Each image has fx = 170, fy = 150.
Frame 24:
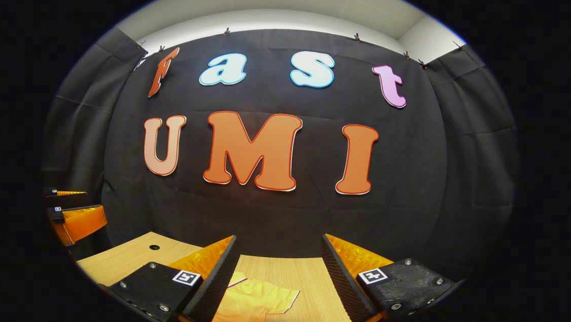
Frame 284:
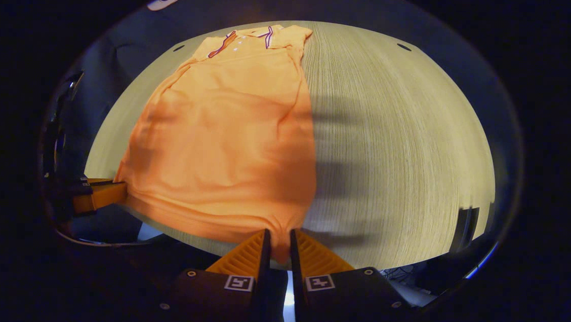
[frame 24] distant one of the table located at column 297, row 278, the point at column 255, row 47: point at column 255, row 47
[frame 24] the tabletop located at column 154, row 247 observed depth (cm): 45.4
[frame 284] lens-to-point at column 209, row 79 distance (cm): 20.6
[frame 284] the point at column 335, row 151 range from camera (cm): 16.2
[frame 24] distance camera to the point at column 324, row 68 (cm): 60.1
